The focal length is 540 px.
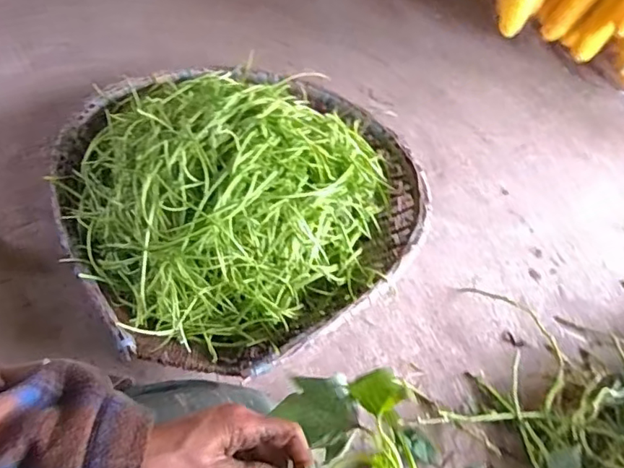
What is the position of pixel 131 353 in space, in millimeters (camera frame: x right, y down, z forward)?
(-310, 204, 897)

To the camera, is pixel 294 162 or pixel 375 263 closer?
pixel 294 162

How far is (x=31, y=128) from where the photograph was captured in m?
1.23

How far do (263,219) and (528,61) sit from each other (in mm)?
1025

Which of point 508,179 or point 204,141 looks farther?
point 508,179

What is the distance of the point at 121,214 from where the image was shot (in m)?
0.94

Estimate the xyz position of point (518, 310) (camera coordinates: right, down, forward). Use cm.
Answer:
(41.2, 15.4, 118.6)

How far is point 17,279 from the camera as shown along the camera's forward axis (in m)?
1.01

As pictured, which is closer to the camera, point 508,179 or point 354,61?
point 508,179

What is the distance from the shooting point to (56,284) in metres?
1.01

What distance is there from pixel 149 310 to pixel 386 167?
0.60 meters

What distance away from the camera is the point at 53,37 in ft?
4.50

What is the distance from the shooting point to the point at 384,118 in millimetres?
1255

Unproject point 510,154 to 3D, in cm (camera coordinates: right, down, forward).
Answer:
(47.9, -19.8, 141.8)

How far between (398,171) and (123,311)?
2.137ft

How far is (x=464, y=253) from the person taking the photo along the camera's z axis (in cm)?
124.9

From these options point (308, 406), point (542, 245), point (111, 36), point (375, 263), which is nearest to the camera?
point (308, 406)

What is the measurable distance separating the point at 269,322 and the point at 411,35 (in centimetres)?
102.9

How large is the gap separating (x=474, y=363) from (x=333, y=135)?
1.698ft

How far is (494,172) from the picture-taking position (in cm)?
138.2

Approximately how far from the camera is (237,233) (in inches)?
38.47

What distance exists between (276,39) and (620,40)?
830mm

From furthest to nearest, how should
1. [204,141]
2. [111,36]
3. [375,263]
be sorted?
[111,36], [375,263], [204,141]
